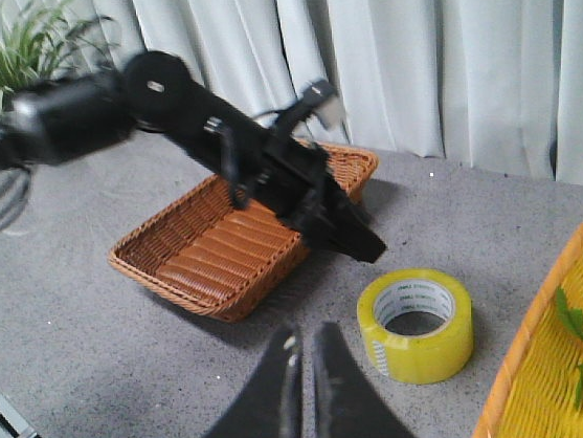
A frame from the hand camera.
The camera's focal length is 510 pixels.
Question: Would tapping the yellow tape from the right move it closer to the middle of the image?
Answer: yes

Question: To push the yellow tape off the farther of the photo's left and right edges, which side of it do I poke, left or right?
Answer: right

